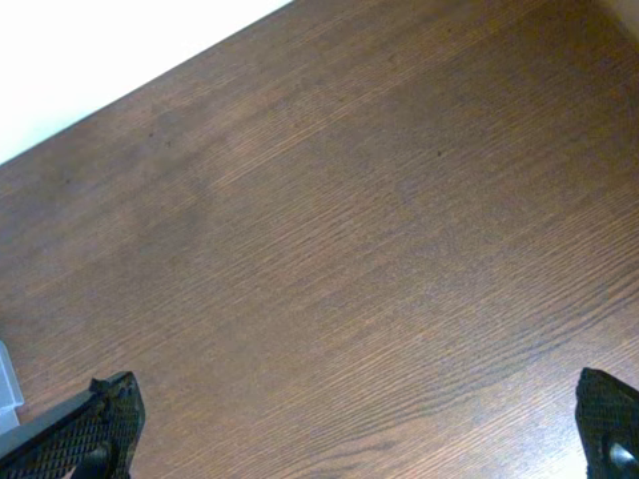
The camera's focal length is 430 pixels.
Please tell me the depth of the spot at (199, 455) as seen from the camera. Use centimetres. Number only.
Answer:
37.1
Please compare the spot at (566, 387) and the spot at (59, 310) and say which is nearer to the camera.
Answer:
spot at (566, 387)
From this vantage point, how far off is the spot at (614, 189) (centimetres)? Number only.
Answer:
35.8
